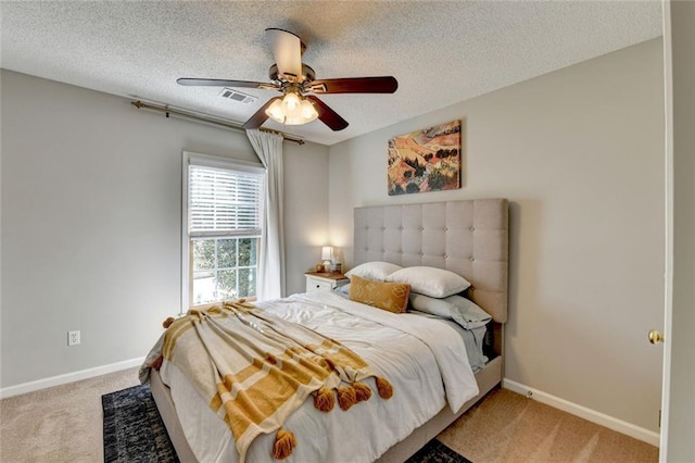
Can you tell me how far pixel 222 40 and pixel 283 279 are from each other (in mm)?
2596

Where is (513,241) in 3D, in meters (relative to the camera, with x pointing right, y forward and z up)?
(1.40, 2.50, -0.09)

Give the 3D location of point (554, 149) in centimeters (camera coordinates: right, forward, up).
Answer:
(159, 228, 63)

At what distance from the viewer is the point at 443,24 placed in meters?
1.77

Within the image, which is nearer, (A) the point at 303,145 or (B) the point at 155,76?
(B) the point at 155,76

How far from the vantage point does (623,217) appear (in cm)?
199

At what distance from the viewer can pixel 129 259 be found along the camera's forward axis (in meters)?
2.85

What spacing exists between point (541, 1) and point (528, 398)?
8.92ft

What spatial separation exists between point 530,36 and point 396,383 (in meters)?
2.25

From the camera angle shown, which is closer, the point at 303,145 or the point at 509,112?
the point at 509,112

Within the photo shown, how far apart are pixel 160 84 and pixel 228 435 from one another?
8.96 feet

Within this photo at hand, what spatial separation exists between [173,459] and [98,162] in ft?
8.21

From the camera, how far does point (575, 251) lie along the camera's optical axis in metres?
2.19

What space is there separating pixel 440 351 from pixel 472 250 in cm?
106

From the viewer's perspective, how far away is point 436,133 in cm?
298

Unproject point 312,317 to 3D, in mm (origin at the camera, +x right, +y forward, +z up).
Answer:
(-271, 2273, -663)

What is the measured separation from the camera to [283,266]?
3.77 metres

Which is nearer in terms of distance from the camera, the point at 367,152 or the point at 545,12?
the point at 545,12

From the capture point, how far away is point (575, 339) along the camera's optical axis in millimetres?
2197

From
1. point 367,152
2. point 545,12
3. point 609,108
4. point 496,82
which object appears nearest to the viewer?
point 545,12

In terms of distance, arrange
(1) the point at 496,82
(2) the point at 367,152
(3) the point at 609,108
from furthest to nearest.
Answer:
(2) the point at 367,152 → (1) the point at 496,82 → (3) the point at 609,108

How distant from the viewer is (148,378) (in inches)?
88.8

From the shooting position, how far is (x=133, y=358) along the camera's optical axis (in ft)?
9.43
